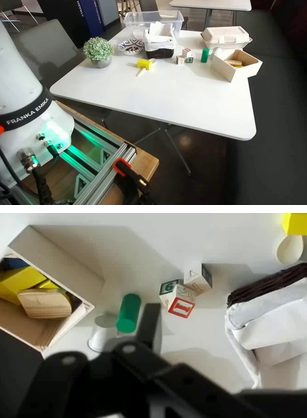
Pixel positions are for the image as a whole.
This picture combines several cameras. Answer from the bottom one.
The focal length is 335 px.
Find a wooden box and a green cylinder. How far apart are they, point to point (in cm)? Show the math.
Wooden box: at (58, 268), depth ≈ 46.2 cm
Green cylinder: at (128, 313), depth ≈ 50.1 cm
Difference across the image ≈ 11.0 cm
Depth difference = 50.1 - 46.2 = 3.9 cm
Distance = √(difference across the image² + depth difference²) = √(11.0² + 3.9²) = 11.7 cm
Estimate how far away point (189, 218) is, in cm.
44.8
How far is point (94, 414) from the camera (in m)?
0.113
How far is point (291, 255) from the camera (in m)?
0.470
